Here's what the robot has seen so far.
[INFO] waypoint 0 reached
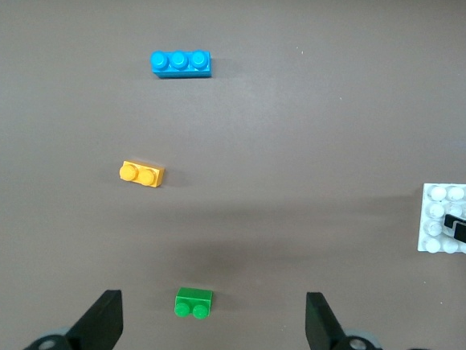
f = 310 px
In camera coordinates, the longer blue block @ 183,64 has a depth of 49 cm.
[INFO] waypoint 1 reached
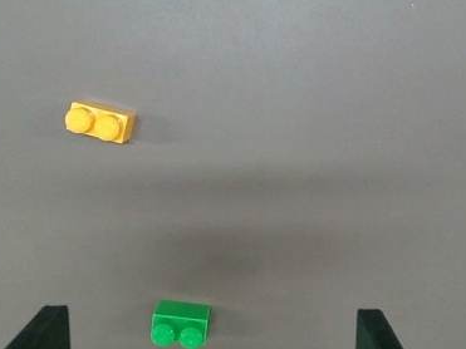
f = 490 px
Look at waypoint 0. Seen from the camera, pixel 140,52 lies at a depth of 54 cm.
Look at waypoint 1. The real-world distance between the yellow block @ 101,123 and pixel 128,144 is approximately 6 cm.
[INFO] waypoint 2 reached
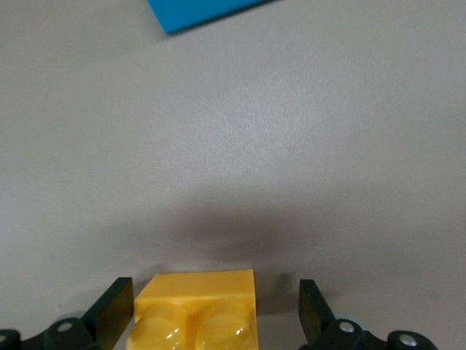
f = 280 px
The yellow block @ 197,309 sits 14 cm from the camera.
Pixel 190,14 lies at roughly 17 cm from the camera.
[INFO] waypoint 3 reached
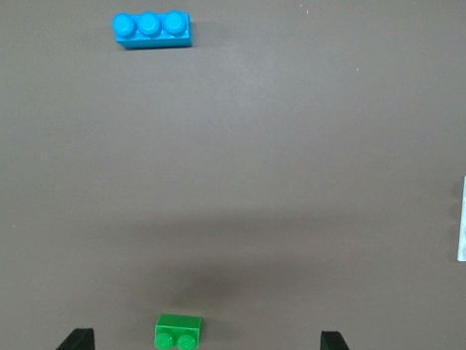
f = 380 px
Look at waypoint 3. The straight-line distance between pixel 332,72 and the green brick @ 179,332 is 42 cm.
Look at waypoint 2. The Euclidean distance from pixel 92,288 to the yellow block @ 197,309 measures 8 cm.
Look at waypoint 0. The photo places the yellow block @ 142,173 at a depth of 52 cm.
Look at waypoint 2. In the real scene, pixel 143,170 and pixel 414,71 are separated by 18 cm, point to point.
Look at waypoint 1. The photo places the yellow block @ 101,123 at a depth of 51 cm.
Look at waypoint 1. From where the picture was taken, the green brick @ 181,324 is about 56 cm away.
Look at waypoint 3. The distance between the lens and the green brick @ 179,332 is 53 cm.
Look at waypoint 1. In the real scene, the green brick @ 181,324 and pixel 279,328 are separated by 12 cm, point to point.
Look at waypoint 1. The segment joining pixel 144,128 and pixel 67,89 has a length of 10 cm.
